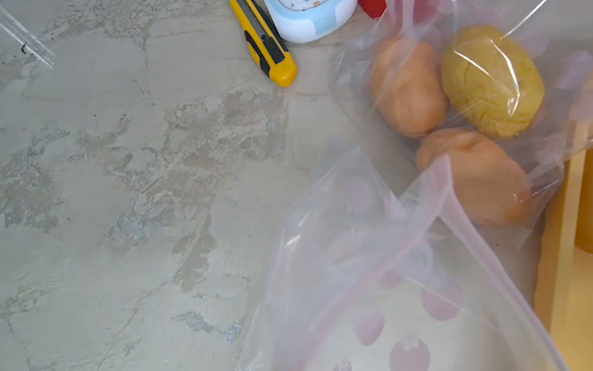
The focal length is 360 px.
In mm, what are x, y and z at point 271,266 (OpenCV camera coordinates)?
(-26, 73, 336)

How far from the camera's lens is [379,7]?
39.6cm

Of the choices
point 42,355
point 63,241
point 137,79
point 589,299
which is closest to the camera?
point 589,299

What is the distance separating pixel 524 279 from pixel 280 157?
242 millimetres

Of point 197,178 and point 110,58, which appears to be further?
point 110,58

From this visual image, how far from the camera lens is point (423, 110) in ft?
1.039

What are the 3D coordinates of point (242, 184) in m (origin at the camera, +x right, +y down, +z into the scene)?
(-0.058, 0.000, 0.370)

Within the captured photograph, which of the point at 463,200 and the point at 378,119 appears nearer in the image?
the point at 463,200

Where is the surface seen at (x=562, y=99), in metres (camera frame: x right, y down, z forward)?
(0.199, -0.059, 0.284)

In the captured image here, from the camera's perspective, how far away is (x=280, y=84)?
1.299 feet

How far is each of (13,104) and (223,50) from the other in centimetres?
28.5

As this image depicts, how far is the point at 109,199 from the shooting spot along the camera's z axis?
384mm

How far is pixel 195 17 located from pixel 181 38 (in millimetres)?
31

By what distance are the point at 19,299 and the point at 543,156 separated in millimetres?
505

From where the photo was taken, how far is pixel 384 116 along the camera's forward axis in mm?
340

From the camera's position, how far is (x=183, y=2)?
1.520ft

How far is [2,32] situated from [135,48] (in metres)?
0.221

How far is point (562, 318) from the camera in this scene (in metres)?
0.234

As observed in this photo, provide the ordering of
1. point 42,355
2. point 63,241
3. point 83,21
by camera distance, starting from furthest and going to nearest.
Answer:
point 83,21 > point 63,241 > point 42,355

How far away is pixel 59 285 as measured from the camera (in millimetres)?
358

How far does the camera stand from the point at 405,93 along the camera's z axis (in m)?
0.319

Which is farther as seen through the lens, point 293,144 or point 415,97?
point 293,144

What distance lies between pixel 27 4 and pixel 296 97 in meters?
0.430
